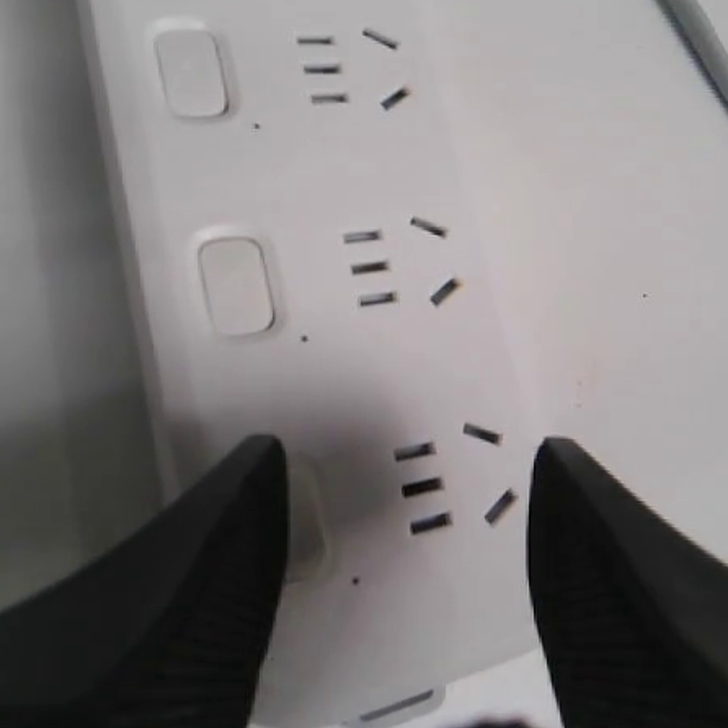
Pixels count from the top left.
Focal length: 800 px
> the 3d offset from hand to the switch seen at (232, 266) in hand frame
left 1.3 in, then up 1.2 in, then forward 1.6 in
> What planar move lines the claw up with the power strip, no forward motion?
left 0.7 in, then up 0.8 in
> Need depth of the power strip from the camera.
6.0 in
